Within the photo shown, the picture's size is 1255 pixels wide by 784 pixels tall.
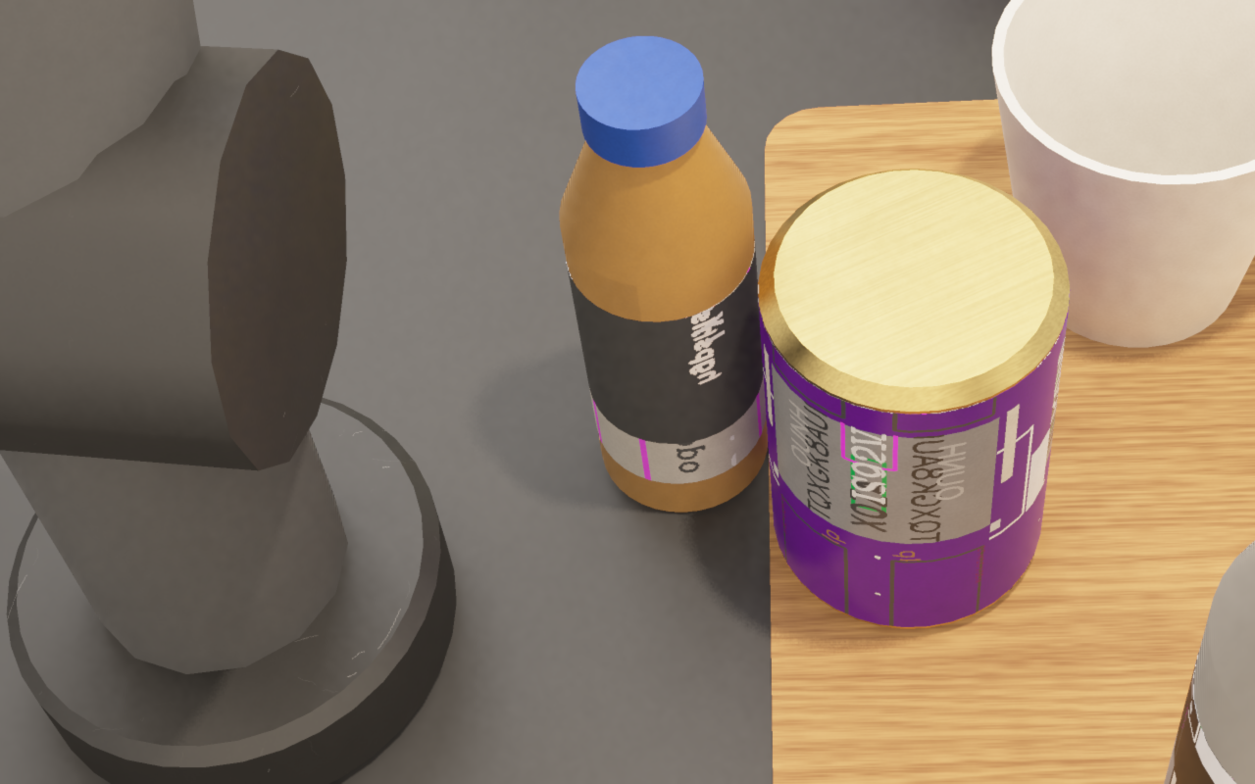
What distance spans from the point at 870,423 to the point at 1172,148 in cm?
19.7

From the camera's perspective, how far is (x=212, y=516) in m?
0.495

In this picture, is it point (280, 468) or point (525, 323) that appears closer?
point (280, 468)

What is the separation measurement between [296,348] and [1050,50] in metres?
0.255

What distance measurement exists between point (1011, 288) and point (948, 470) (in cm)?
4.6

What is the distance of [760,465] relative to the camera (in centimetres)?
60.6

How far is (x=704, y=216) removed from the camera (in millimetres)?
511

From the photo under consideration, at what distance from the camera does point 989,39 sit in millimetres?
698

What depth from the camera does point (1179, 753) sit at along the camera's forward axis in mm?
448

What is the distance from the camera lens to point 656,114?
0.487 m

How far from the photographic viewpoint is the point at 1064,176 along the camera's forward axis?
1.828 feet

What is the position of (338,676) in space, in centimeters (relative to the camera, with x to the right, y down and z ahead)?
(-7.4, 7.3, 54.2)

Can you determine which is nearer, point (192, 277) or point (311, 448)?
point (192, 277)

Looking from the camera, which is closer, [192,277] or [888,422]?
[192,277]

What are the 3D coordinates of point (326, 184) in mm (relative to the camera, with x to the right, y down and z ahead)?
(-68, -47, 477)

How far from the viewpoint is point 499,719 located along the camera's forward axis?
57.0 centimetres

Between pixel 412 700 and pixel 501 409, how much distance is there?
10.3 centimetres
